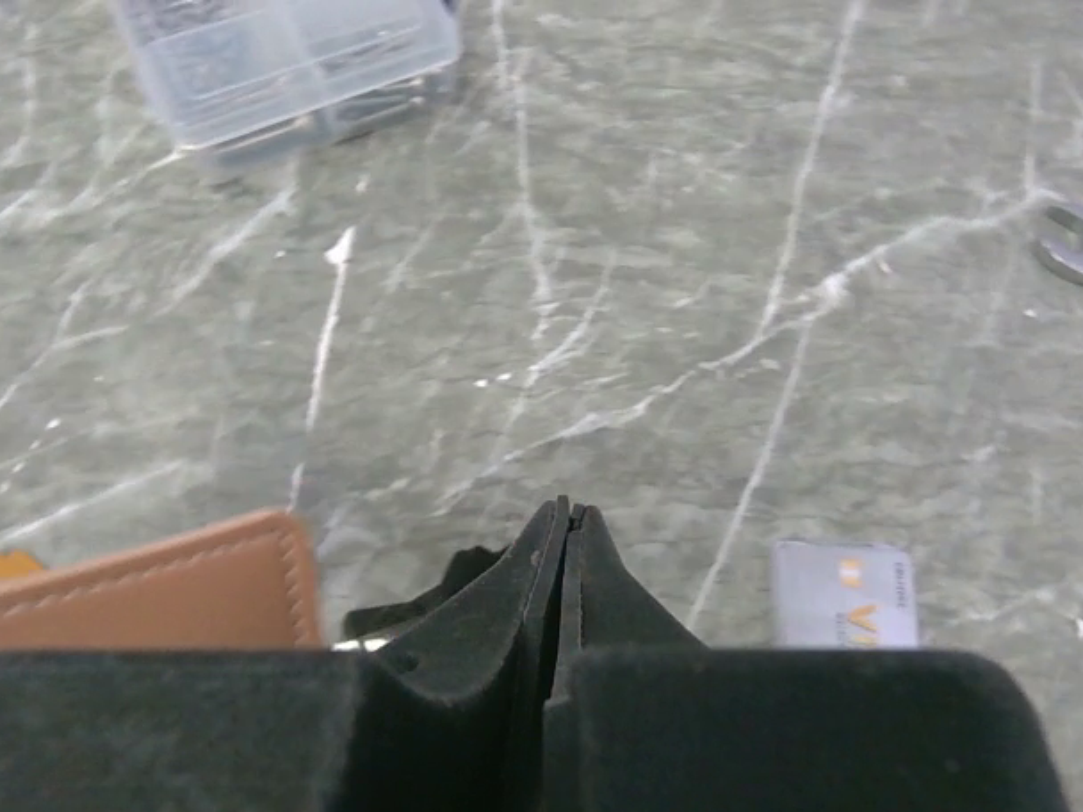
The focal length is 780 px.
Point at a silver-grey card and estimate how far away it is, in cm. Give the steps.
Location: (843, 583)
Endpoints: (773, 594), (914, 594)
Apparent size = 914 - 773 = 141 px
Actual size ≈ 5.8 cm
Depth = focal length × actual size / apparent size = 780 × 5.8 / 141 = 32.1 cm
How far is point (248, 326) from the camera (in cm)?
33.6
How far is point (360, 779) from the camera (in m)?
0.035
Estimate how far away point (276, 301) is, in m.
0.342
